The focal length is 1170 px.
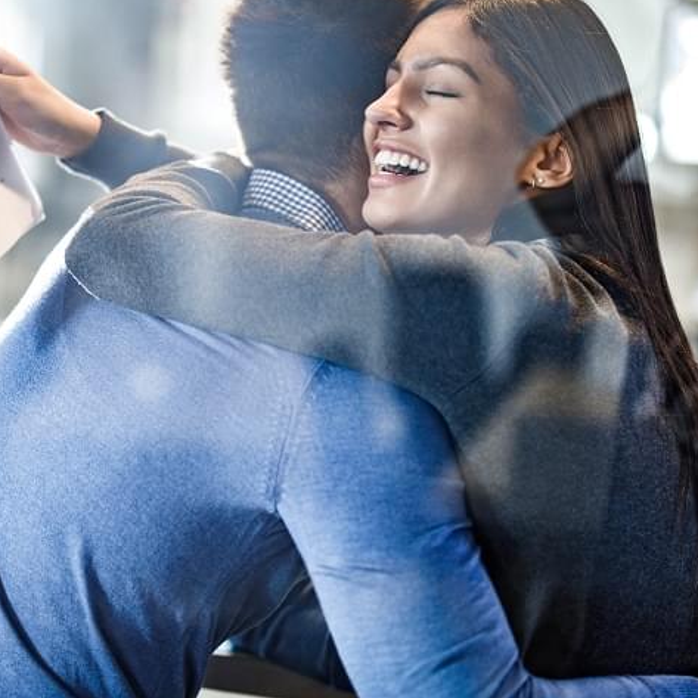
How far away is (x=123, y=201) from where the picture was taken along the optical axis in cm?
88

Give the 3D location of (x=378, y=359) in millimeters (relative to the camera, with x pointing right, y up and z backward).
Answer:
(20, -7, -795)

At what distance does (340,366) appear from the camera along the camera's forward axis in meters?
0.81

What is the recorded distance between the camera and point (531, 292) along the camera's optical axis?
2.74 ft

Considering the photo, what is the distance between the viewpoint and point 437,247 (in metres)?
0.81

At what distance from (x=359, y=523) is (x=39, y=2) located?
1547 millimetres

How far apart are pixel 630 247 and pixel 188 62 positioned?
579 mm

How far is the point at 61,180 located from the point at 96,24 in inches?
29.3

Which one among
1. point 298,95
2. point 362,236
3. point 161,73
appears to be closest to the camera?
point 362,236

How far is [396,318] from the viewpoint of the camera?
0.78 m

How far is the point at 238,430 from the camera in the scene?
83 centimetres

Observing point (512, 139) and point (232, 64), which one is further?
point (232, 64)

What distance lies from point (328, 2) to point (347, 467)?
39 cm

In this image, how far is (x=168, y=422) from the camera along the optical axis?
866 mm

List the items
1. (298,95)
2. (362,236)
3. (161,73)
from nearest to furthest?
(362,236) → (298,95) → (161,73)

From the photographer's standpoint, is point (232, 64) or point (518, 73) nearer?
point (518, 73)

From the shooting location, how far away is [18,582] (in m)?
0.92

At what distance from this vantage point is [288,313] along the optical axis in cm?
80

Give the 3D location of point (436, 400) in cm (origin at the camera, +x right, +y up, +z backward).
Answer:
(6, -4, -81)

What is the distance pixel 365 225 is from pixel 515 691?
0.36 meters

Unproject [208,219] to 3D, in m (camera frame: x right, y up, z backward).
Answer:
(-0.10, 0.10, -0.86)

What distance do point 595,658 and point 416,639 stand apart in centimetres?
18
